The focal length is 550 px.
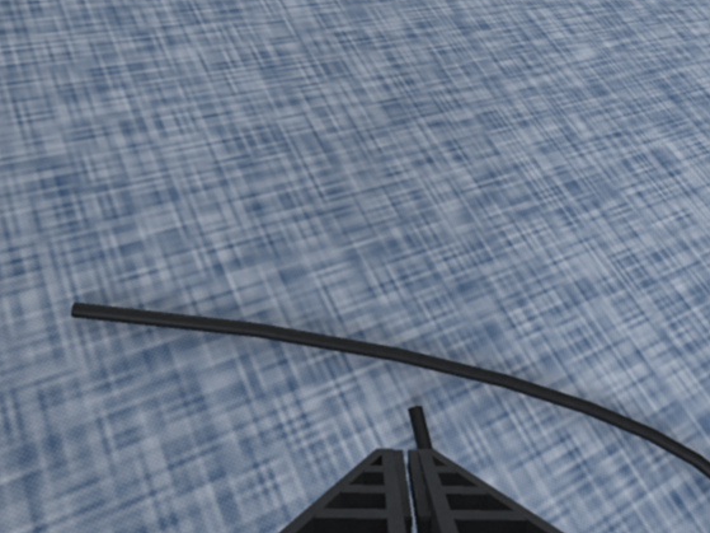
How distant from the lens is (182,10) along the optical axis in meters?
0.281

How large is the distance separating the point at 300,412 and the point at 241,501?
3.4 cm

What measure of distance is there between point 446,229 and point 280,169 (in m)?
0.079

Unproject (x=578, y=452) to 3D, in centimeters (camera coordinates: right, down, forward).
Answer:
(8.5, 7.0, 20.7)

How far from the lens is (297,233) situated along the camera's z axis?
0.229m

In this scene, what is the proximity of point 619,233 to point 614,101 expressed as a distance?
10.0 centimetres

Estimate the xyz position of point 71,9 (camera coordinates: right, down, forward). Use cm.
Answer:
(-13.4, -12.2, 26.5)

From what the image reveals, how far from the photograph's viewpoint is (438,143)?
10.76 inches

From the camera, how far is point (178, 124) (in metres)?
0.244

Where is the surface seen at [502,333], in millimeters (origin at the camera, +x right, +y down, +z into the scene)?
(61, 28, 226)

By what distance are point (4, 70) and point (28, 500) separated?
0.178 metres

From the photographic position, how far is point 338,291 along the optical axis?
219mm

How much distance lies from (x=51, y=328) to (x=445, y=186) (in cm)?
17.2

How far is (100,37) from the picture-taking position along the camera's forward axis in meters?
0.260

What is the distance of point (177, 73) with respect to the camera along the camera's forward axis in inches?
10.21

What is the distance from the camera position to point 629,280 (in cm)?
25.5

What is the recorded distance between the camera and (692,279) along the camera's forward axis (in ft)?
0.866
